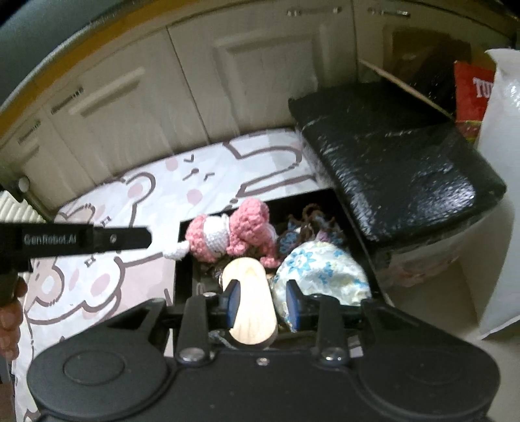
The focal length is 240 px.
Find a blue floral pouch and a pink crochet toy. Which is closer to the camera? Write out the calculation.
Blue floral pouch: at (322, 268), depth ≈ 21.7 cm
Pink crochet toy: at (212, 236), depth ≈ 25.6 cm
Compare the depths: 21.7 < 25.6
Closer to the camera: blue floral pouch
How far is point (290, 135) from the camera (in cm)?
48.8
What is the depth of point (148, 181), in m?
0.487
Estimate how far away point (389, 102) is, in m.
0.348
